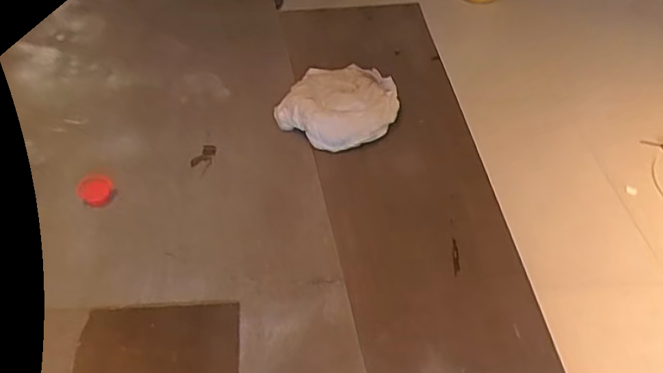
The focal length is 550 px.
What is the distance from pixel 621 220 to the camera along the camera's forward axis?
3.991ft

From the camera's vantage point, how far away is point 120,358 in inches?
21.86

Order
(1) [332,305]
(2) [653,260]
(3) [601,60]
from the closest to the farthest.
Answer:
(1) [332,305] < (2) [653,260] < (3) [601,60]

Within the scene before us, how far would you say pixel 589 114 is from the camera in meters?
1.602

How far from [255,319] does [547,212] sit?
838 mm

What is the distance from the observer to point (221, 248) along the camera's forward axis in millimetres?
670

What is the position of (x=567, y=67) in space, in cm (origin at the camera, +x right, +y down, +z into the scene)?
(75.8, -38.3, 175.9)

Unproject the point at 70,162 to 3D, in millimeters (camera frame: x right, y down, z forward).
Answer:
(-344, -31, 723)

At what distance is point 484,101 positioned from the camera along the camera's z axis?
65.43 inches

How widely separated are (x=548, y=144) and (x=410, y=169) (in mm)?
853

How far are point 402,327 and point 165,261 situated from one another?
28.7 centimetres

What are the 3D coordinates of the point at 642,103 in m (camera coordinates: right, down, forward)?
(0.933, -0.249, 1.644)

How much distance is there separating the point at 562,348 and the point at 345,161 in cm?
60.6

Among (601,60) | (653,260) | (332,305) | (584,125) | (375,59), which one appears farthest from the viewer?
(601,60)

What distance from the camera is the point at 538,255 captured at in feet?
3.720

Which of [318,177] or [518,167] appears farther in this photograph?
[518,167]

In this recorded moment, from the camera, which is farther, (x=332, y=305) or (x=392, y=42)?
(x=392, y=42)

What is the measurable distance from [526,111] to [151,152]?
1.203m

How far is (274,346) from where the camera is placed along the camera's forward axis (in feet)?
1.920

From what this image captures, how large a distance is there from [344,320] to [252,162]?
10.61 inches

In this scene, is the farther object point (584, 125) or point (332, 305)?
point (584, 125)

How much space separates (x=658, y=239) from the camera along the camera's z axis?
117.9 cm

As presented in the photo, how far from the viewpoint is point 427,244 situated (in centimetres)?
68.6
